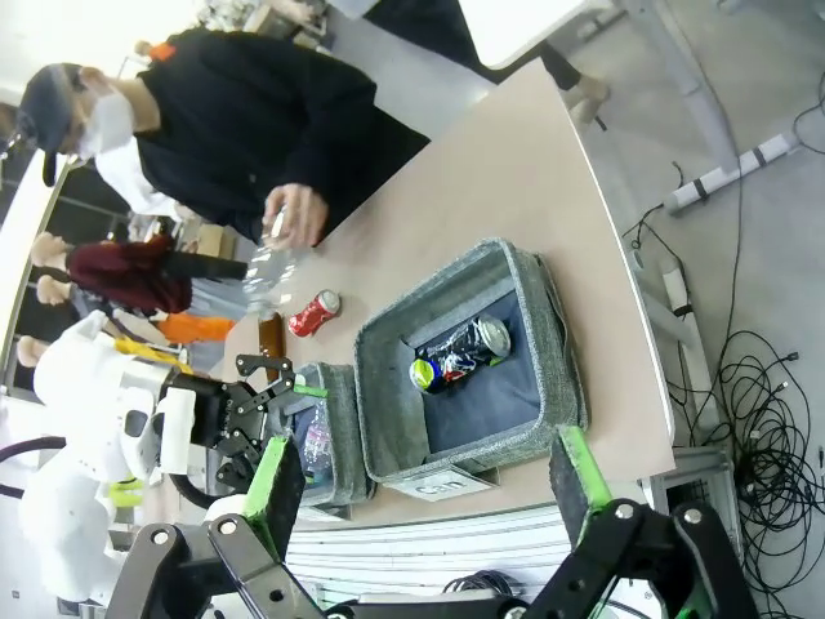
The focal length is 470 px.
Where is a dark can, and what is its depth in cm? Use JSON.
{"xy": [480, 342], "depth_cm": 52.7}
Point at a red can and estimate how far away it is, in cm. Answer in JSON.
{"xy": [325, 306], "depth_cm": 85.4}
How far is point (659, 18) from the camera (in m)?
0.72
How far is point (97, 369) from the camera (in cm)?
42.8
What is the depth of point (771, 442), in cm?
93.9
